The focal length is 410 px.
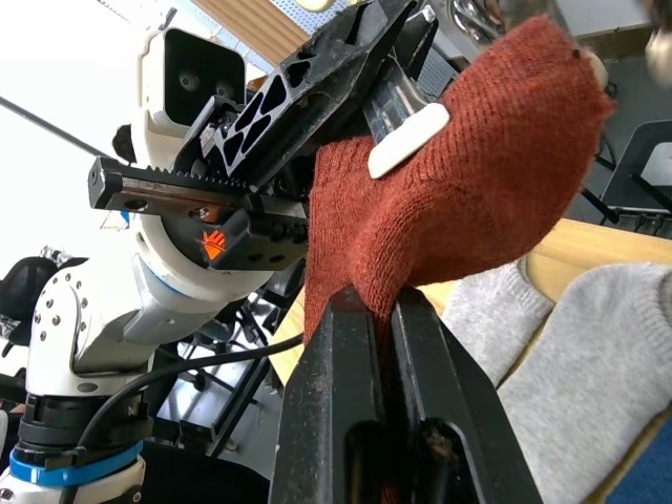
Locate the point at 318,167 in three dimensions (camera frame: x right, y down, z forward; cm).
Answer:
(-0.5, -2.4, 11.6)

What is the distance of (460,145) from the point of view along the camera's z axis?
76 mm

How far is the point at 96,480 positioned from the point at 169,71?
0.698ft

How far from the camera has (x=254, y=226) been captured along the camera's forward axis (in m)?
0.129

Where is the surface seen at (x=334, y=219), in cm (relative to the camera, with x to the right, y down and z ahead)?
(-0.1, -0.8, 10.7)

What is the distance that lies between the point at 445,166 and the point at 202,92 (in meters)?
0.135

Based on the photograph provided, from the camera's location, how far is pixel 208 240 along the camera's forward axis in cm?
14.0

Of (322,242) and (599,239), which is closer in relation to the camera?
(322,242)

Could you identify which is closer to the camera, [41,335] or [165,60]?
[165,60]

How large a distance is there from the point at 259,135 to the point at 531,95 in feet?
0.244

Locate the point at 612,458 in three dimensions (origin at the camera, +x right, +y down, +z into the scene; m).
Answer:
(0.155, 0.117, 0.228)

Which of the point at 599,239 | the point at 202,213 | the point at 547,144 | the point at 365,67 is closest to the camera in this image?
the point at 547,144

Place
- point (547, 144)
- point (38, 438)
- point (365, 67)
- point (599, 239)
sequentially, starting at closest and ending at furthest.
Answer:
point (547, 144) < point (365, 67) < point (38, 438) < point (599, 239)

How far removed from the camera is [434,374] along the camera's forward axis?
6.4 cm

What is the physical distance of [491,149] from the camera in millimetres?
75

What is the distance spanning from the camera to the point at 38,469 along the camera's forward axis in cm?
20.5

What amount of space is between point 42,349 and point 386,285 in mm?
220

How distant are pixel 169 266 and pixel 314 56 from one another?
9.9 cm

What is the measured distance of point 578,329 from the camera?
0.271 meters

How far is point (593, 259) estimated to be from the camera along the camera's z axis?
0.291 m

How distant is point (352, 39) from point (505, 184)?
0.181 ft

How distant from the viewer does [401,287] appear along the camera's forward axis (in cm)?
8.3

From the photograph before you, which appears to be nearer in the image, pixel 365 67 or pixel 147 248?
pixel 365 67
